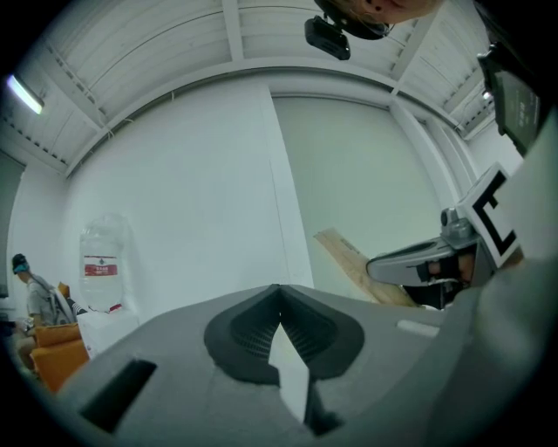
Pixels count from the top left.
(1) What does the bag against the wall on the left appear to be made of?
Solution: The bag appears to be made of clear plastic.
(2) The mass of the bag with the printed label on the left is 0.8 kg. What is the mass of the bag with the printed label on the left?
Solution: The mass of the bag is 0.8 kg.
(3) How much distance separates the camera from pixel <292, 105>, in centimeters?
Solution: 104.1 cm
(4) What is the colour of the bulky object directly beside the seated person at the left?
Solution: Orange
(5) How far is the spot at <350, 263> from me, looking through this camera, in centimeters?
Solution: 17.2 cm
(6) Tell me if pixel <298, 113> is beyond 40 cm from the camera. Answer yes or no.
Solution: yes
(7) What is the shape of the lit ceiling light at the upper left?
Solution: Long and narrow
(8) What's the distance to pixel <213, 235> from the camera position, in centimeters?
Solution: 54.7 cm
